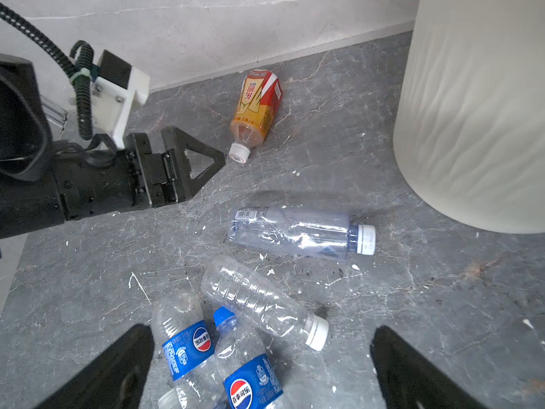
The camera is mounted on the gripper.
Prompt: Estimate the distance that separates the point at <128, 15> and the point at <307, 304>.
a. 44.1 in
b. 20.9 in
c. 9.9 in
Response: b

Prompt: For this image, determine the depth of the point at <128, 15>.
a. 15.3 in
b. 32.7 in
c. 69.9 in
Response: a

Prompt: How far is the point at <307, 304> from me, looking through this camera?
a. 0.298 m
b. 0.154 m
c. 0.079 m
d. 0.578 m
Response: a

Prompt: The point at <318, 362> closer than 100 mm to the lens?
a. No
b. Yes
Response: a

